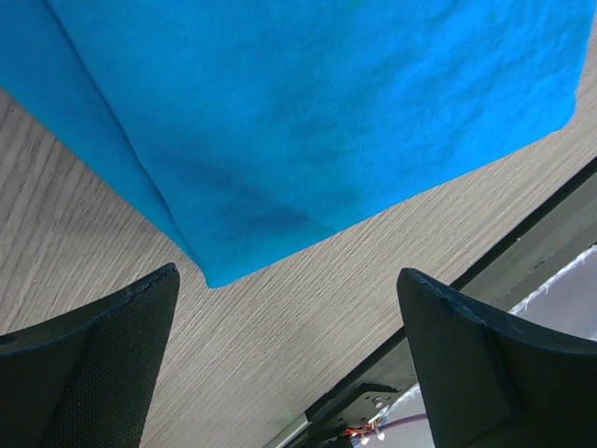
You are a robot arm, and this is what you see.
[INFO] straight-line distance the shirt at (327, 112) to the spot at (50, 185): 10.1 centimetres.
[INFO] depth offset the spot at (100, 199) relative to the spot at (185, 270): -3.9 centimetres.
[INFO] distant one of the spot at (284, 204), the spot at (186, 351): The spot at (186, 351).
